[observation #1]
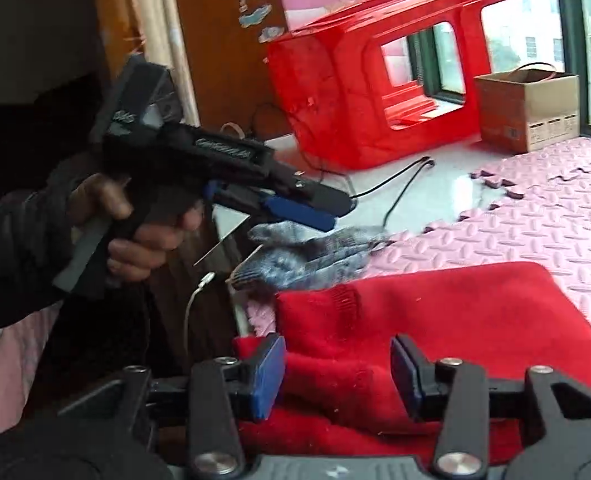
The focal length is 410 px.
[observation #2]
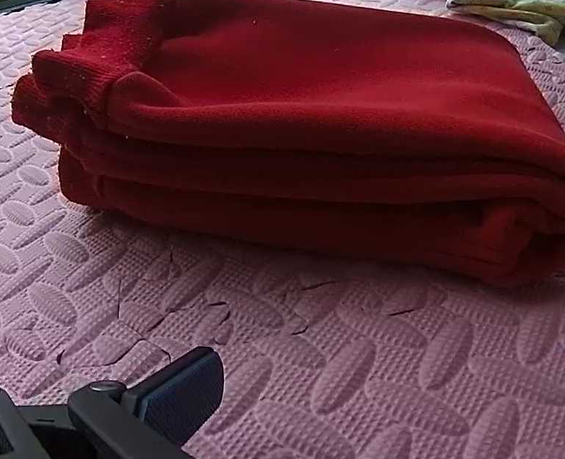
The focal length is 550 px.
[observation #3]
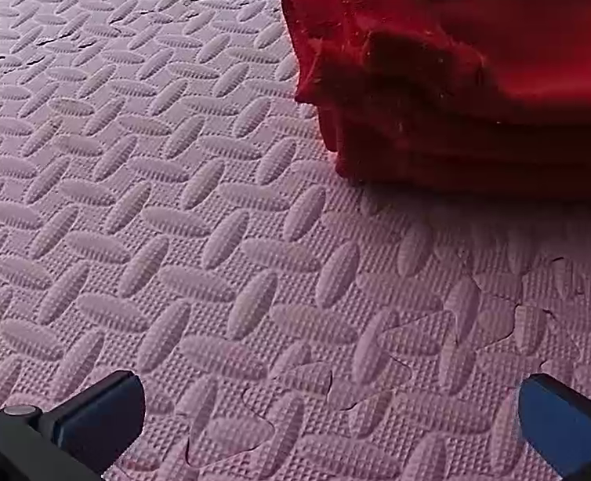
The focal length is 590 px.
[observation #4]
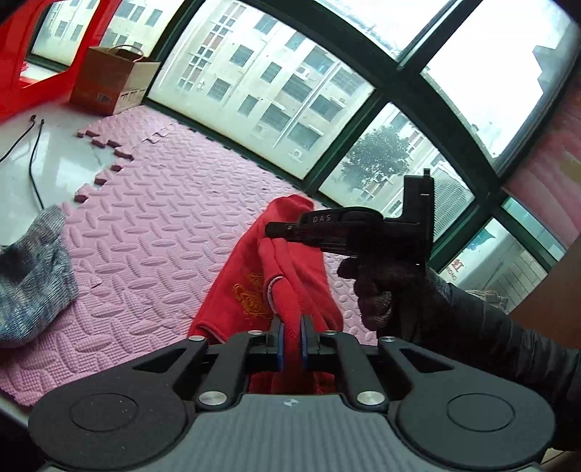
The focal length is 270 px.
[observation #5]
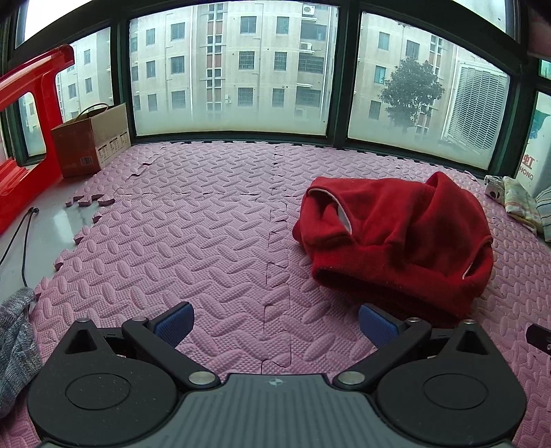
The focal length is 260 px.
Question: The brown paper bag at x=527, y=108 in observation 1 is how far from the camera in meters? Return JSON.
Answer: {"estimate_m": 0.637}

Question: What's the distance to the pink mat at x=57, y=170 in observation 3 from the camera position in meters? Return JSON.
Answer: {"estimate_m": 0.286}

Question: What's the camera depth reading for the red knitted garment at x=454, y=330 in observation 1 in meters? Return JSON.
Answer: {"estimate_m": 0.250}

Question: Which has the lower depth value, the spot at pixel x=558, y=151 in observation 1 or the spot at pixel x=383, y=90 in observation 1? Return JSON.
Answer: {"estimate": "spot at pixel x=558, y=151 in observation 1"}

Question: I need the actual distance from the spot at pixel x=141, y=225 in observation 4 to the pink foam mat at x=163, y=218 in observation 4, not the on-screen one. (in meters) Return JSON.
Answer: {"estimate_m": 0.043}

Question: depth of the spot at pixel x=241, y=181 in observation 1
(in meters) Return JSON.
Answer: {"estimate_m": 0.266}

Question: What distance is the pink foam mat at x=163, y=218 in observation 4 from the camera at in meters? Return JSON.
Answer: {"estimate_m": 0.334}

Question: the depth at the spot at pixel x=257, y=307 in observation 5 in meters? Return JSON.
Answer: {"estimate_m": 0.223}

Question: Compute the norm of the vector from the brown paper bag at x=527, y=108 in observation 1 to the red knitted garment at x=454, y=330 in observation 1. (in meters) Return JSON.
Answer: {"estimate_m": 0.579}

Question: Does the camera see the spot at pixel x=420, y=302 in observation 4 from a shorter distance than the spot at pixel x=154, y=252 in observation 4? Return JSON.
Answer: {"estimate": true}

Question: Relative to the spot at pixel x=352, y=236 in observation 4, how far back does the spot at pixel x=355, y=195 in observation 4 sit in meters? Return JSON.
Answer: {"estimate_m": 0.633}

